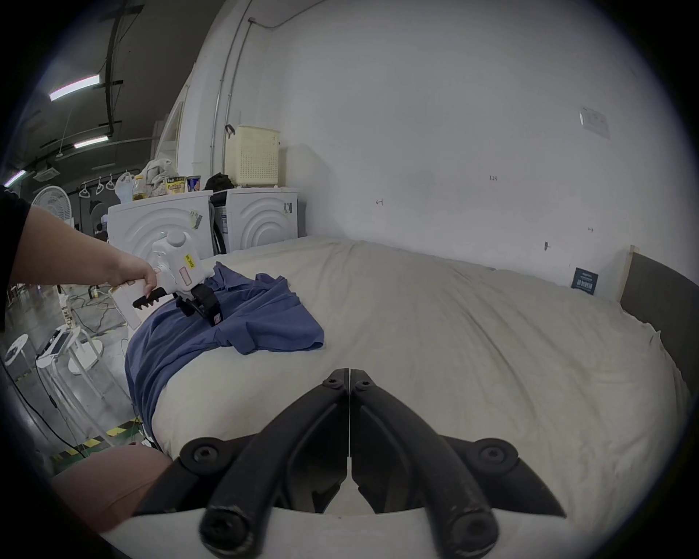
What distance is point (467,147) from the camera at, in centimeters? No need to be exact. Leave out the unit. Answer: 81
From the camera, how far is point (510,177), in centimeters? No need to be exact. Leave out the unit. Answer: 74
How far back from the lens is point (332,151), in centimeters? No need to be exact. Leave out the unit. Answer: 127
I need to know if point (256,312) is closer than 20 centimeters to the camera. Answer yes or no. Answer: no
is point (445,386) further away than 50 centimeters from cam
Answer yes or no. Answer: no
